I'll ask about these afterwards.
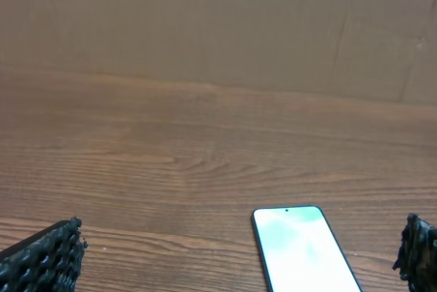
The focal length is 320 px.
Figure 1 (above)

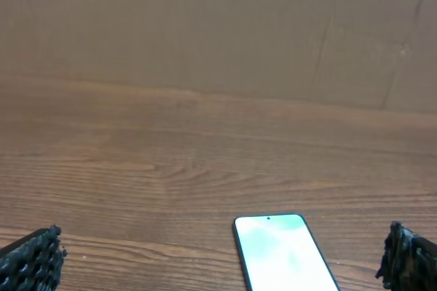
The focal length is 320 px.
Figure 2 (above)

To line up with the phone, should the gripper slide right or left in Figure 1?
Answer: Right.
